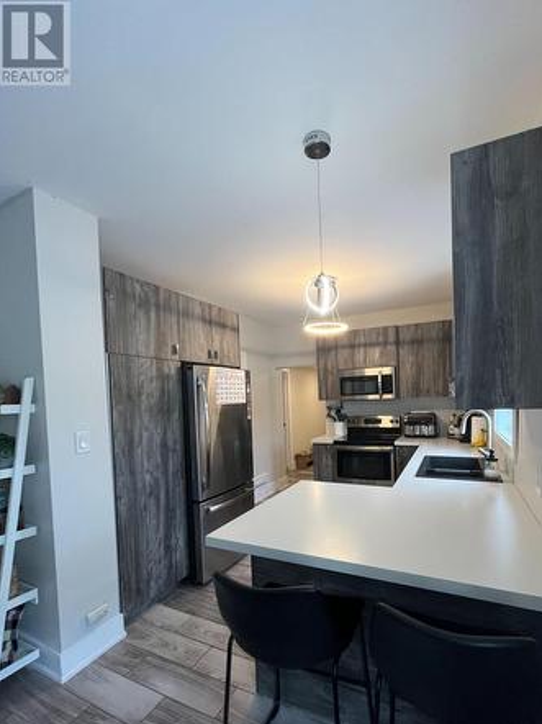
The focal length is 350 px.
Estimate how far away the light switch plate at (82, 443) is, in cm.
198.4
